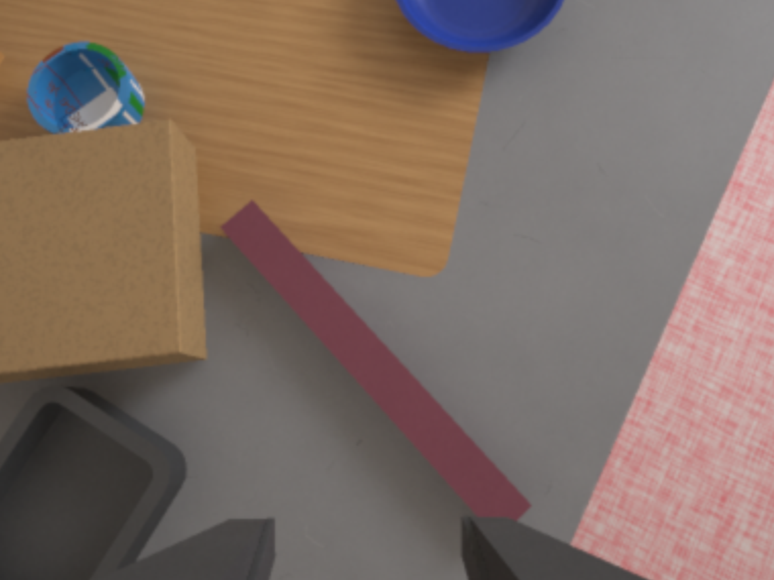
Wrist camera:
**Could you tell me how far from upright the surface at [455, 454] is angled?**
90°

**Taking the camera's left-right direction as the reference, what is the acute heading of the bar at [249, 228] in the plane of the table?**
48°

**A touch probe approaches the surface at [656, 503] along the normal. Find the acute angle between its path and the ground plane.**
90°

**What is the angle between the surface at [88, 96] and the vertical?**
90°

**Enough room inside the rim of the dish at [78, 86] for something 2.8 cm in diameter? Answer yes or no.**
yes

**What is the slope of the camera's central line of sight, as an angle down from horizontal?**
79°

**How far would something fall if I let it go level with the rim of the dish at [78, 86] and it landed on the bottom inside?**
1.6 cm

